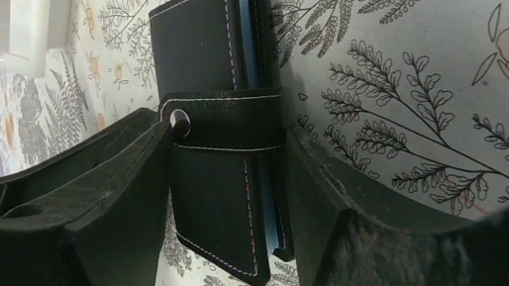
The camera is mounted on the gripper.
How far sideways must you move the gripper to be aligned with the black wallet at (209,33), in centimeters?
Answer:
0.6cm to the left, roughly.
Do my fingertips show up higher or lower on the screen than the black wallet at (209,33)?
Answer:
The fingertips are lower in the picture.
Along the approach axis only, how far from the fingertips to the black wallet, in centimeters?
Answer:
About 2.9cm along the axis.
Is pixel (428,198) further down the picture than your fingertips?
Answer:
Yes.
